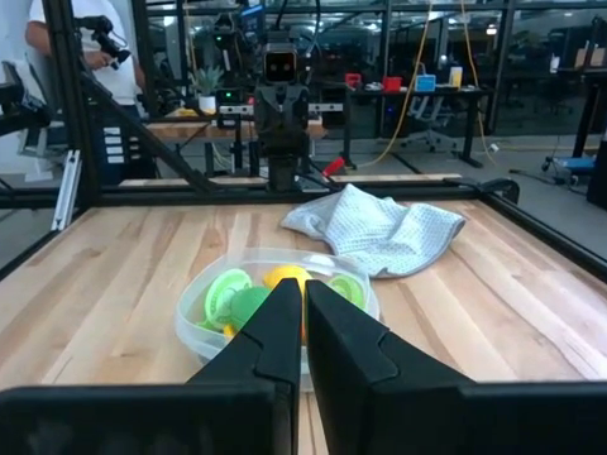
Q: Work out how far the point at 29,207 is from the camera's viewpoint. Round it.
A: 75 centimeters.
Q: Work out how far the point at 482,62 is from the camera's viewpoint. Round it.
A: 455 centimeters.
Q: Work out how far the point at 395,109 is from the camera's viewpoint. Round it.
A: 470 centimeters.
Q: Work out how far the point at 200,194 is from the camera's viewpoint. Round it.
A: 76 centimeters.
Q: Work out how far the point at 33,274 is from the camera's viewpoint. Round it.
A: 50 centimeters.
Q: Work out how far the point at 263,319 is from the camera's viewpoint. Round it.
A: 8 centimeters.
